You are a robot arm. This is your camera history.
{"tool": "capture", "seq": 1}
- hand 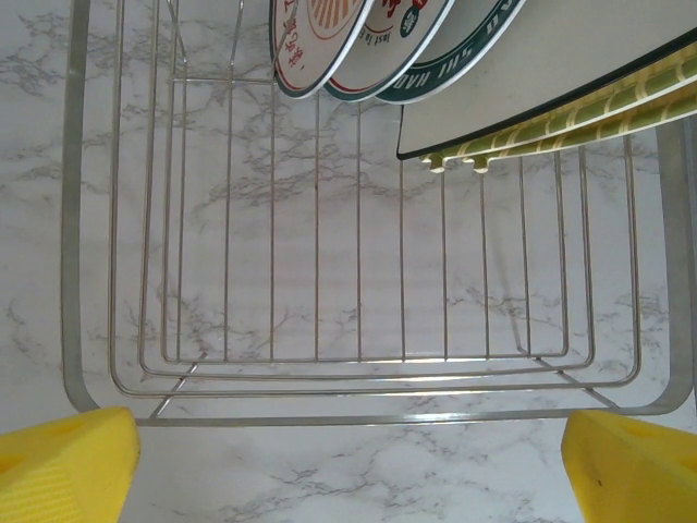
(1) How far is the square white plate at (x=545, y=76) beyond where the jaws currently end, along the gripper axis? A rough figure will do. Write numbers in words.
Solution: Sixteen centimetres.
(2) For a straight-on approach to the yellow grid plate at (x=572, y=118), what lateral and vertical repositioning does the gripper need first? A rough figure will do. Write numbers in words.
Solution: Right by twelve centimetres, up by five centimetres.
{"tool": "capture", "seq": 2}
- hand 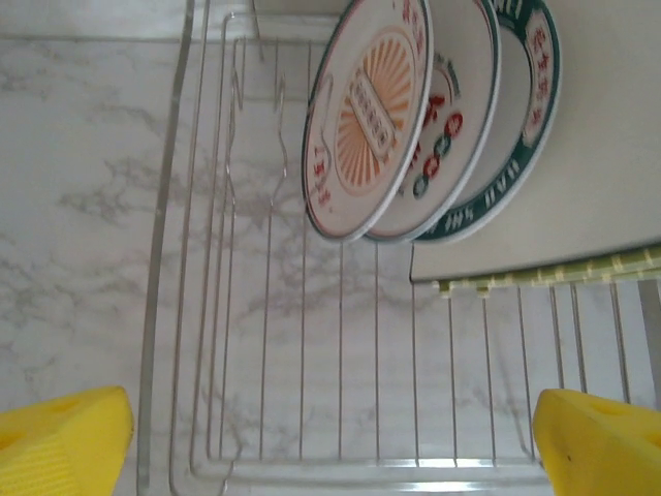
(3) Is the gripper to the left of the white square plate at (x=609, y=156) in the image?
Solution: Yes.
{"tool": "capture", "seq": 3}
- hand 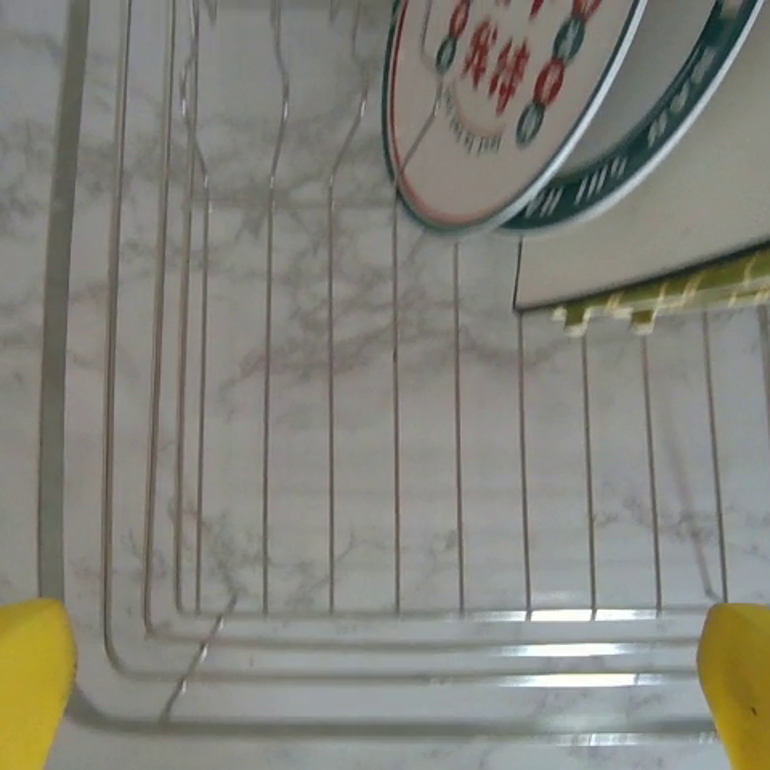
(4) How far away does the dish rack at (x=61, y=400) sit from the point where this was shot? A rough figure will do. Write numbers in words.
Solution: Thirty-two centimetres.
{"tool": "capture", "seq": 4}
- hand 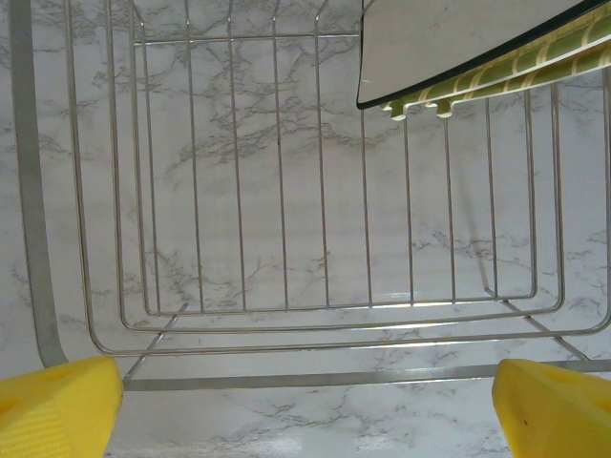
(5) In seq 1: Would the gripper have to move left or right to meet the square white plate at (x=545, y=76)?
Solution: Right.
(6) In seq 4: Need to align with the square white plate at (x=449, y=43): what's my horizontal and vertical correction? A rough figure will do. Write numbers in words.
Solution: Right by seven centimetres, up by eight centimetres.
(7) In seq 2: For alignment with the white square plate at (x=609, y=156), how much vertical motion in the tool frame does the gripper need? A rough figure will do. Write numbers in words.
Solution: Up by three centimetres.
